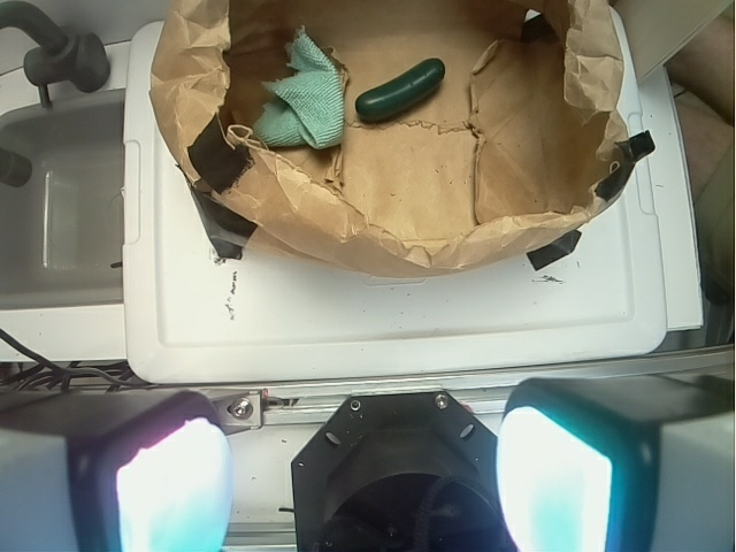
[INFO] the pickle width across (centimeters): 2.5
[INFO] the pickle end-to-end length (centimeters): 7.1
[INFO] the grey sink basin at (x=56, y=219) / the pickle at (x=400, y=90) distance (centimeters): 29.6
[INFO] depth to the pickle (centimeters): 27.0
